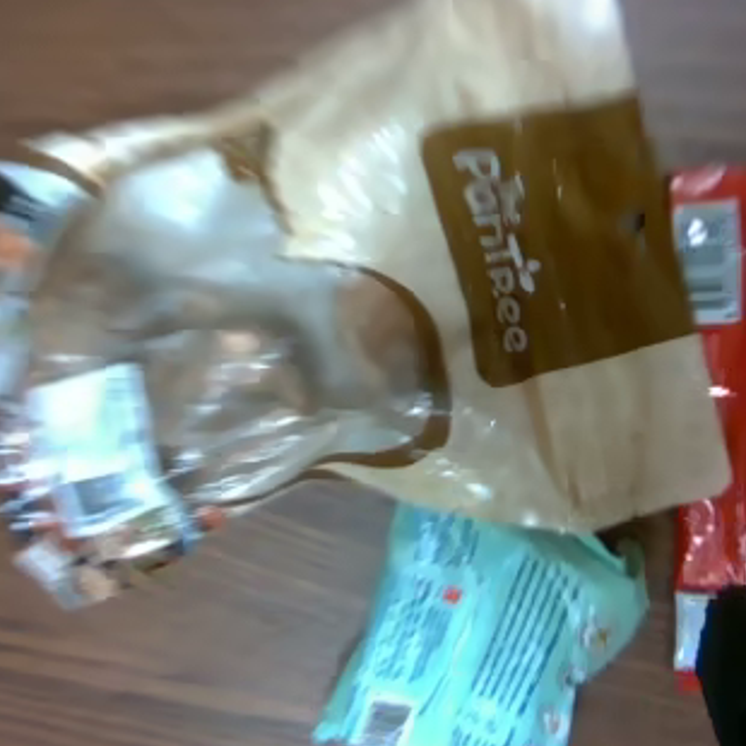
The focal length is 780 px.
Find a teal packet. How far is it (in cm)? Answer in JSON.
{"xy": [511, 605], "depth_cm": 22.6}
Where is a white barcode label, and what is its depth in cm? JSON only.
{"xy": [708, 234], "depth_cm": 20.9}
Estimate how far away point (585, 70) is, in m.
0.211
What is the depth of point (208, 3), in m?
0.239
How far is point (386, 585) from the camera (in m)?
0.243
